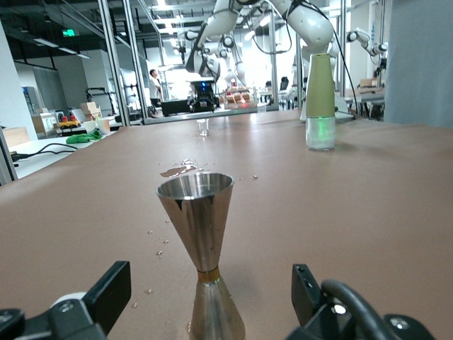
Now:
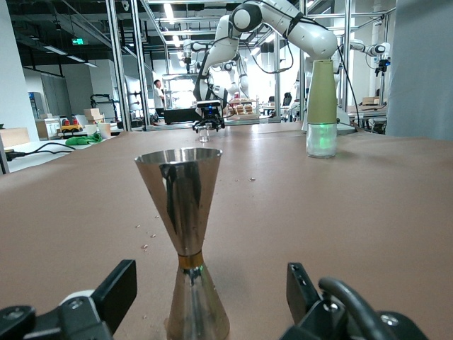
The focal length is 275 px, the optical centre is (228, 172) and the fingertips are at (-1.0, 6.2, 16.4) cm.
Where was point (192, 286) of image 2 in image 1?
[211, 297]
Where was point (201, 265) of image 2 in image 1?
[218, 278]
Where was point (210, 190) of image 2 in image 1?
[225, 216]
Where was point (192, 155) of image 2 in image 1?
[206, 181]
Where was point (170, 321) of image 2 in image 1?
[192, 327]
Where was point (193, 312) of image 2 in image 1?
[213, 320]
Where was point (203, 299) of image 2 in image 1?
[221, 308]
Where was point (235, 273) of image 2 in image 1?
[246, 276]
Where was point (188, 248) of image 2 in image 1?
[206, 265]
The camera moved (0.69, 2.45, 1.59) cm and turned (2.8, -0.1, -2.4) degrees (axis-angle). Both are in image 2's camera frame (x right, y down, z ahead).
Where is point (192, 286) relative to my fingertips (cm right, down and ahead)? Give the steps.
Same point in image 1: (211, 297)
Lens distortion: small
Without the rotation = (211, 297) rotated by (-2.8, 0.1, 2.4) degrees = (205, 313)
Shift in y = 313 − 286 = 27 px
Pixels from centre = 313 − 172 = 141 px
Depth = (focal length × move down − pixels from centre × move ahead) / shift = (275 × 2.45 − 141 × 1.59) / 27 = (673.75 − 224.19) / 27 = 449.56 / 27 = 16.7 cm
Right of the camera = (x − centre x) × depth / focal length = (192 − 228) × 16.7 / 275 = -2.2 cm
Down from the camera = (y − centre y) × depth / focal length = (286 − 172) × 16.7 / 275 = 6.9 cm
From the fingertips = (right, down, depth) − fingertips = (-2.2, 6.9, 16.7) − (-1.0, 6.2, 16.4) = (-1.2, 0.7, 0.3) cm
Between the fingers? yes
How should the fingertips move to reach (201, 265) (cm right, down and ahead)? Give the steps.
Same point in image 1: (218, 278)
Lens distortion: small
Without the rotation = (218, 278) rotated by (-2.8, 0.1, 2.4) degrees = (213, 293)
Shift in y = 293 − 265 = 28 px
Pixels from centre = 293 − 172 = 121 px
Depth = (focal length × move down − pixels from centre × move ahead) / shift = (275 × 2.45 − 121 × 1.59) / 28 = (673.75 − 192.39) / 28 = 481.36 / 28 = 17.2 cm
Right of the camera = (x − centre x) × depth / focal length = (201 − 228) × 17.2 / 275 = -1.7 cm
Down from the camera = (y − centre y) × depth / focal length = (265 − 172) × 17.2 / 275 = 5.8 cm
From the fingertips = (right, down, depth) − fingertips = (-1.7, 5.8, 17.2) − (-1.0, 6.2, 16.4) = (-0.7, -0.4, 0.8) cm
Between the fingers? maybe
